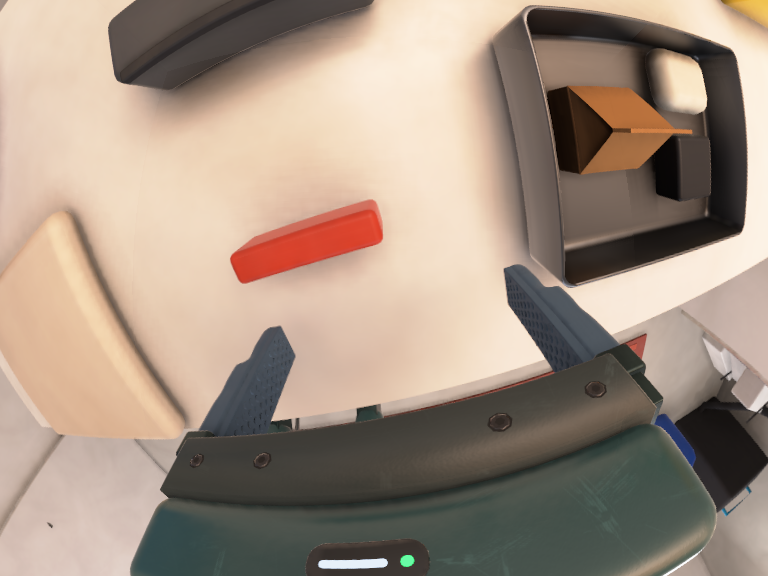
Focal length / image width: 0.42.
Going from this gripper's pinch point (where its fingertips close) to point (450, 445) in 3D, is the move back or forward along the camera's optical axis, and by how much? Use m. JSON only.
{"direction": "back", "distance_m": 0.099}

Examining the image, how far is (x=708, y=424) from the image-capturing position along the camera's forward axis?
61.00 inches

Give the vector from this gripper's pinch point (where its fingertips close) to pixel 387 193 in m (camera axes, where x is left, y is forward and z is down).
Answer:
(0.002, 0.041, -0.072)

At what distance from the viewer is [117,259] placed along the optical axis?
205 millimetres

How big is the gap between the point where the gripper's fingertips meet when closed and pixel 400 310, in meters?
0.07

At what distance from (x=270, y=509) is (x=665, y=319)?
2090 mm

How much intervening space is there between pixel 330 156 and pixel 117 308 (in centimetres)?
23.9

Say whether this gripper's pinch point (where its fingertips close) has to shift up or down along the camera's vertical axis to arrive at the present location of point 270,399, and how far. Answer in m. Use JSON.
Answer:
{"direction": "down", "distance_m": 0.034}

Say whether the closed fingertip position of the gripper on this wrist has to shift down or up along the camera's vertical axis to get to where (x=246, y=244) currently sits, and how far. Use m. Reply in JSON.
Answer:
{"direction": "up", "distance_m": 0.037}

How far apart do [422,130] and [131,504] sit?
273.6 cm

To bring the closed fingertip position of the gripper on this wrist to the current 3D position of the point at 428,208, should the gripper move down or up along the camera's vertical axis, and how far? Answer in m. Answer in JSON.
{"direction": "up", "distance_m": 0.063}

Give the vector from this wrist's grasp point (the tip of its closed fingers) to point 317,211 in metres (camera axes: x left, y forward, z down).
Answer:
(0.047, 0.045, -0.062)

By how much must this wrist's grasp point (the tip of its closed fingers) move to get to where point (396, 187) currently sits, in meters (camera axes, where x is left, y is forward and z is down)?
(-0.003, 0.039, -0.075)

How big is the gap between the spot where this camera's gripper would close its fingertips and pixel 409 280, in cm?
6.9

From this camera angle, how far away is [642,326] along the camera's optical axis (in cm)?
134.5

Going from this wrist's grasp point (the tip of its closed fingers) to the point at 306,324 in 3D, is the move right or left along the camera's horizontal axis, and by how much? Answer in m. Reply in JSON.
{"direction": "left", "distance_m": 0.062}

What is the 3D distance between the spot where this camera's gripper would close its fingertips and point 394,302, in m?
0.07

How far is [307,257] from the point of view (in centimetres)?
15.1

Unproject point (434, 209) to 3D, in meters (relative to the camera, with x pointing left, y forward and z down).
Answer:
(-0.032, 0.197, -0.050)

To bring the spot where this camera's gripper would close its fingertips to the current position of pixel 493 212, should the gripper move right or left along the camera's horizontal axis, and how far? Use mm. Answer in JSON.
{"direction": "right", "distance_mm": 68}
